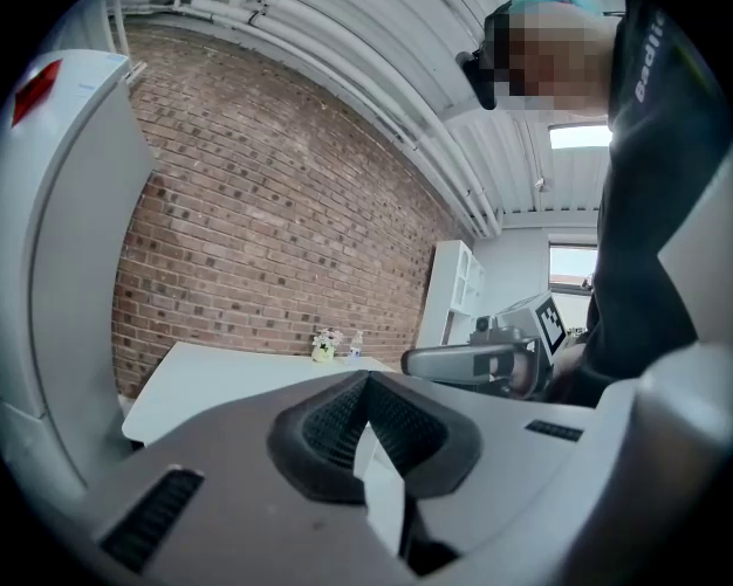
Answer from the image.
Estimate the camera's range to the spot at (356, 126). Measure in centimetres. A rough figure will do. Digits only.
104

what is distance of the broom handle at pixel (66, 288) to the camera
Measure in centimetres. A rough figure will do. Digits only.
can't see any broom handle

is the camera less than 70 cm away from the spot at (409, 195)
no

